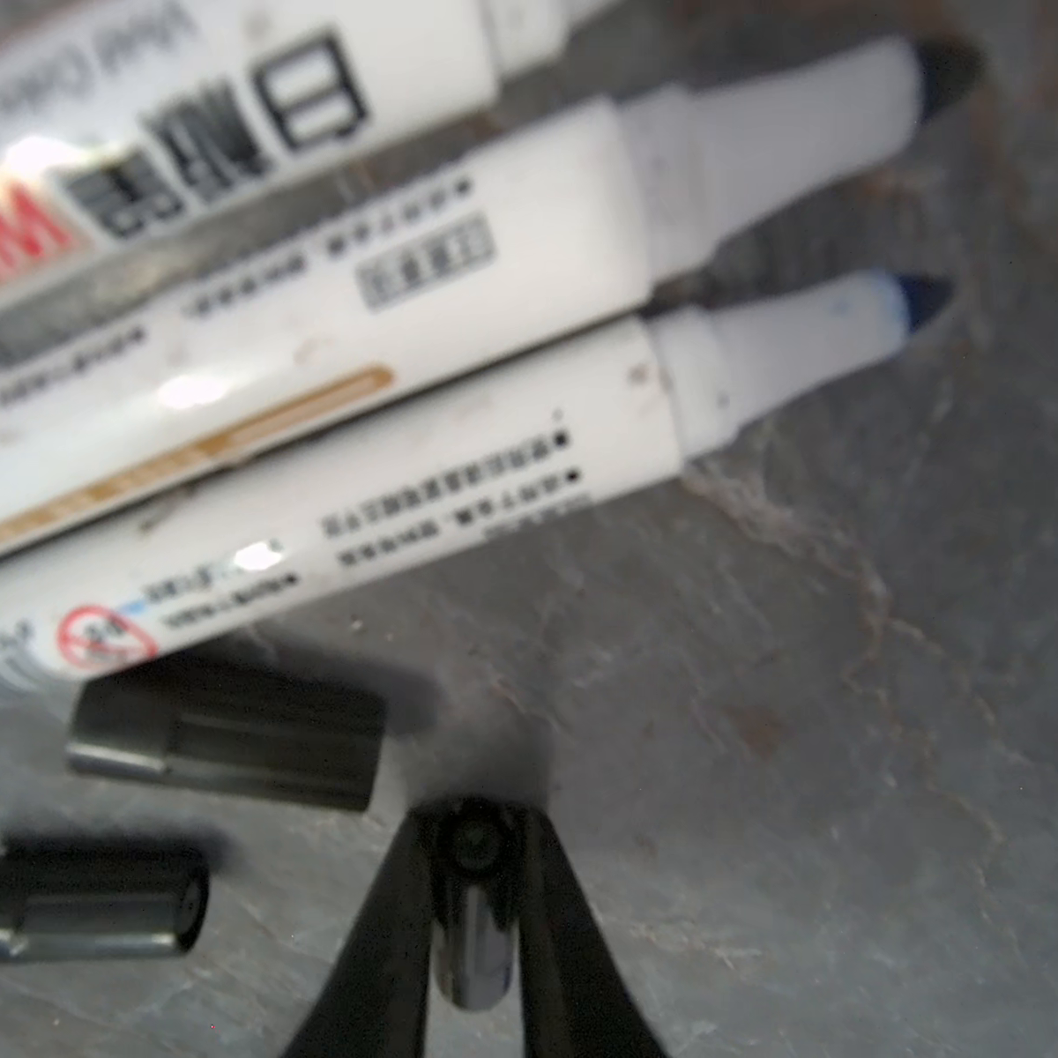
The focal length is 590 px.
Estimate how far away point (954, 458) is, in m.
0.063
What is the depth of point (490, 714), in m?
0.082
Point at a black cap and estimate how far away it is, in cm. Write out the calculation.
Position in the image: (182, 721)
Edges: (77, 706), (380, 749)
Apparent size = sqrt((380 - 77)^2 + (749 - 706)^2) = 306 px
Physical size ≈ 3.4 cm
Depth = focal length * physical size / apparent size = 590 * 3.4 / 306 = 6.6 cm
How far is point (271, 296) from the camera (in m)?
0.042
